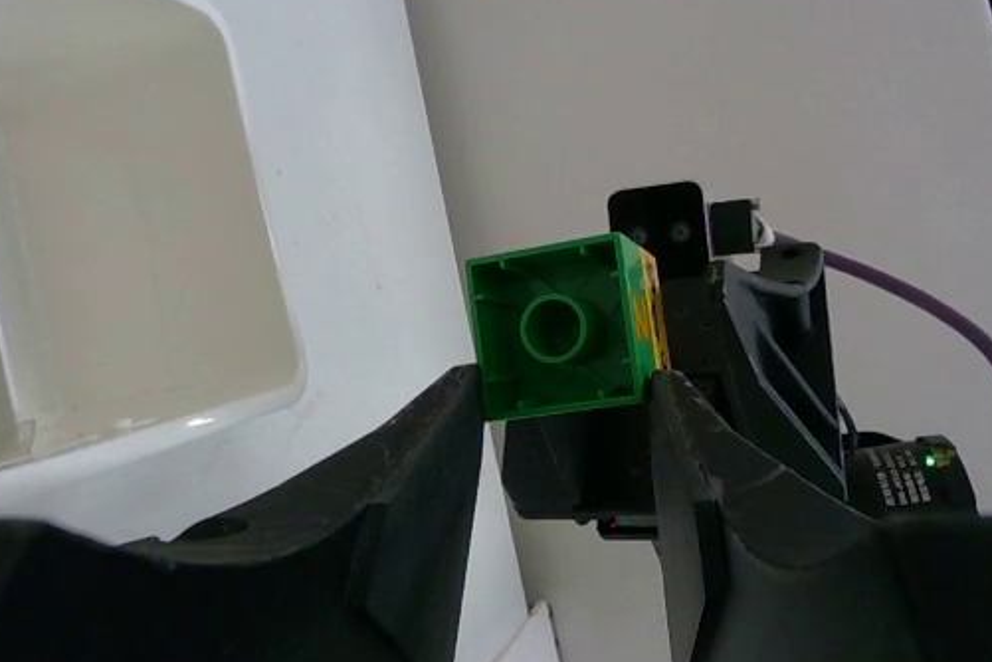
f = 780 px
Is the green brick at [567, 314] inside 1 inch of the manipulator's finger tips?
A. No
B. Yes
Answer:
B. Yes
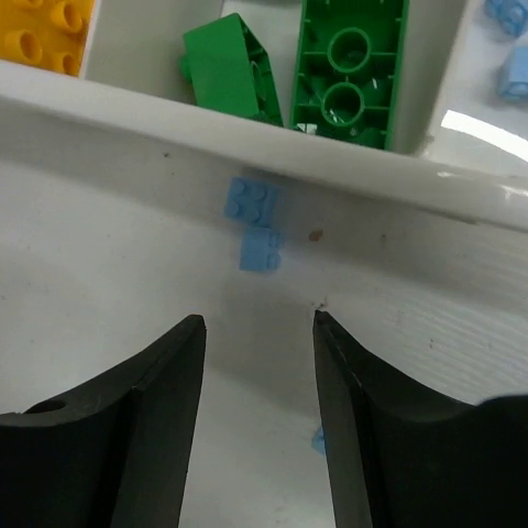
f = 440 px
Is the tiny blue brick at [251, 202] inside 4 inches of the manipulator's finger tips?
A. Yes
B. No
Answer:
A. Yes
